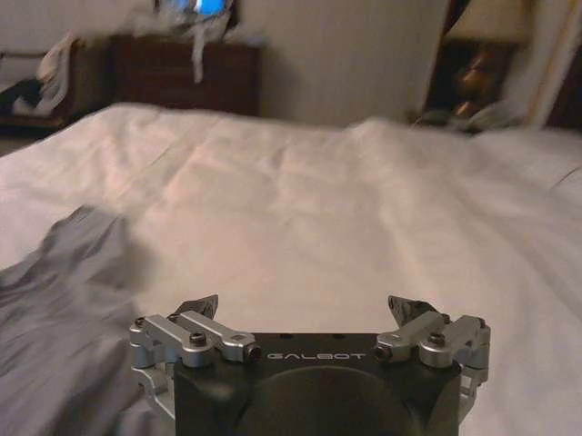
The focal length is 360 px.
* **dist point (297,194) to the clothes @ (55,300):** 2 feet
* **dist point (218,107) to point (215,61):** 1 foot
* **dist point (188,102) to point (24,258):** 9 feet
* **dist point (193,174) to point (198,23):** 8 feet
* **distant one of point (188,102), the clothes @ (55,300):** Point (188,102)
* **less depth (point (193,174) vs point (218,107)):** Point (193,174)
